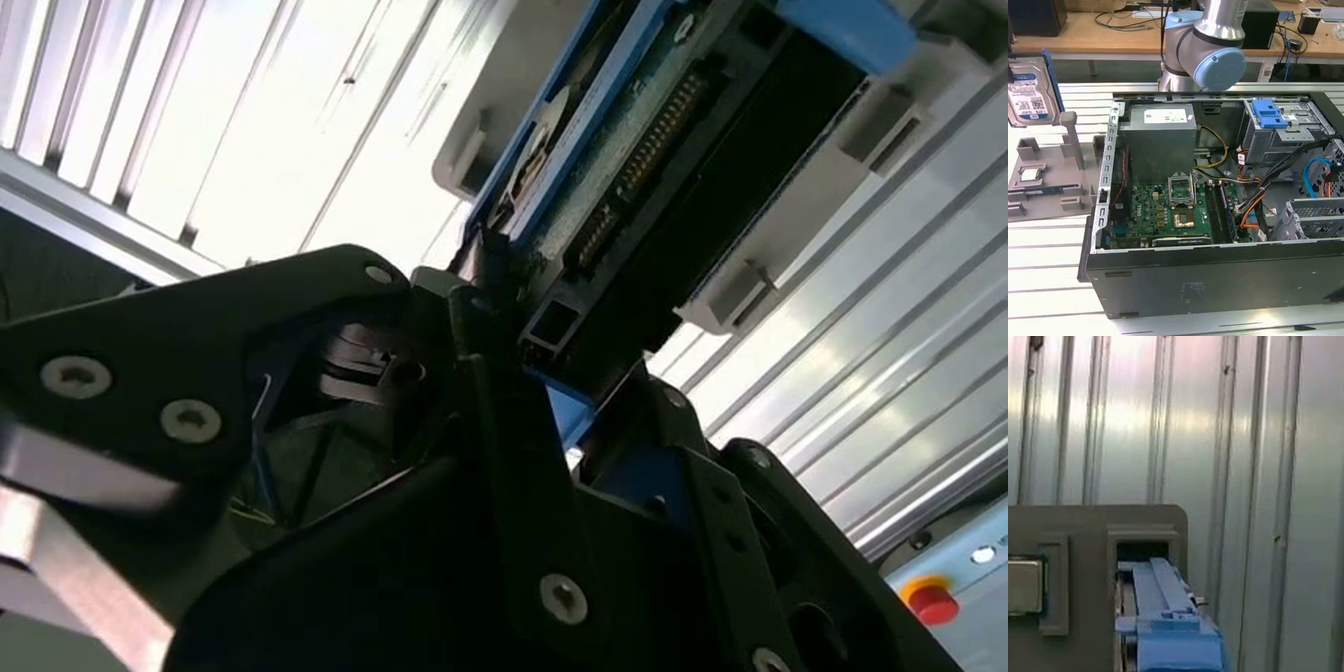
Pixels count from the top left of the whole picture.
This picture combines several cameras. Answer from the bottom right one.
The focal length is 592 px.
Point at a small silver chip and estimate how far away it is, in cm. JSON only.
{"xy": [1013, 586], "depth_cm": 34.1}
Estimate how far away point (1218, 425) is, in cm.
36.5
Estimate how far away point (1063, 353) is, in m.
0.36
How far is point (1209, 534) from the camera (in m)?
0.36
